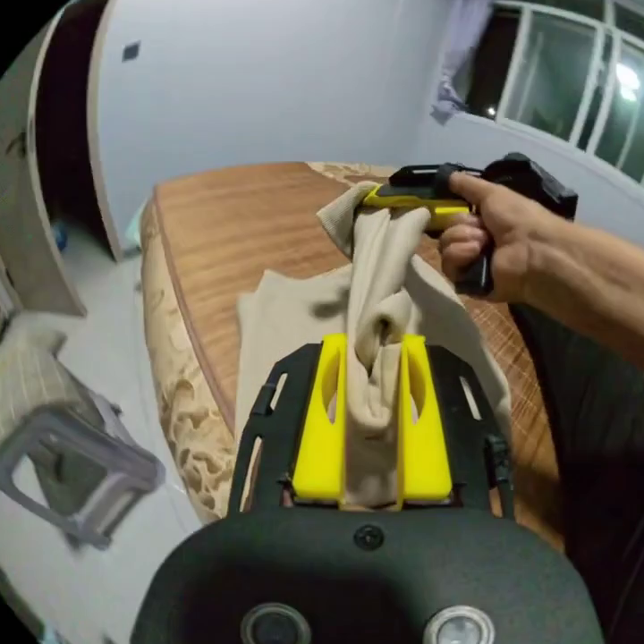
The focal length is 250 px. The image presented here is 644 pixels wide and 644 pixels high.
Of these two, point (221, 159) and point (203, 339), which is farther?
point (221, 159)

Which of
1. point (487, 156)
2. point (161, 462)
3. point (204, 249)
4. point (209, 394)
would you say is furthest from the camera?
point (487, 156)

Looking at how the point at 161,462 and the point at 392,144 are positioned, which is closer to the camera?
the point at 161,462

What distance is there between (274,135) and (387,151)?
1.398 meters

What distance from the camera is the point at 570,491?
226 mm

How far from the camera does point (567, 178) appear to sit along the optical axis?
133.7 cm

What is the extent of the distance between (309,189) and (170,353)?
988 mm

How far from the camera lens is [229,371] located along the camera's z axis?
1.233 ft

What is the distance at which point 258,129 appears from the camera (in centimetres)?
176.5

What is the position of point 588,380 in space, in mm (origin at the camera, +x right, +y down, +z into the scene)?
(500, 105, 289)

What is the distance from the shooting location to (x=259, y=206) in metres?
0.896

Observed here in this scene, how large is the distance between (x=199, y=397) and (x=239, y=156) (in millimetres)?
2196

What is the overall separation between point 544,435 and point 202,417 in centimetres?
58.7

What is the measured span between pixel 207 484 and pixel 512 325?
2.442ft

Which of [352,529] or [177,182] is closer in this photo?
[352,529]

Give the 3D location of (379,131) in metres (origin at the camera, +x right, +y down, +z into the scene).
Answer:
(0.536, -2.120, 2.304)

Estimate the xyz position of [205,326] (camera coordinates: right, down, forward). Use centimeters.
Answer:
(-21.2, 0.7, 43.8)

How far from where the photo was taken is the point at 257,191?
102.5cm

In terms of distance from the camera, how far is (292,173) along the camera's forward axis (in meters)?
1.301

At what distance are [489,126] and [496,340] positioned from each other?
2807mm

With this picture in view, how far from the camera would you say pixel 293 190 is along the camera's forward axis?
3.510 ft

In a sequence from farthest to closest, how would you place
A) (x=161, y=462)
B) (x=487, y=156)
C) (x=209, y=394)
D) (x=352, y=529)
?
(x=487, y=156) → (x=161, y=462) → (x=209, y=394) → (x=352, y=529)

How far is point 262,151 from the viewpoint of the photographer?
192.3 cm
